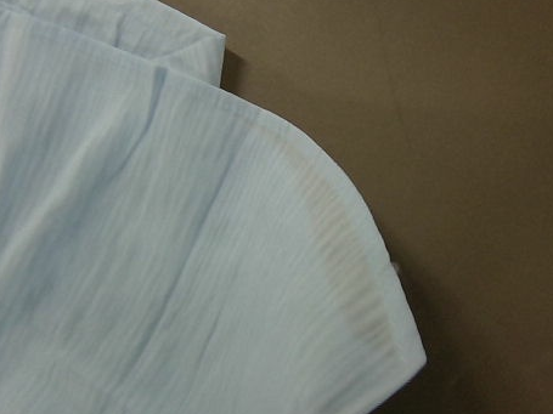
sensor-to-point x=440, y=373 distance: 25.8 cm
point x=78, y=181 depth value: 30.2 cm
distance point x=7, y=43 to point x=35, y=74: 3.1 cm
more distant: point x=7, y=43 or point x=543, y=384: point x=7, y=43
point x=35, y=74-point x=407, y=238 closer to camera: point x=407, y=238
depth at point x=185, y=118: 29.1 cm
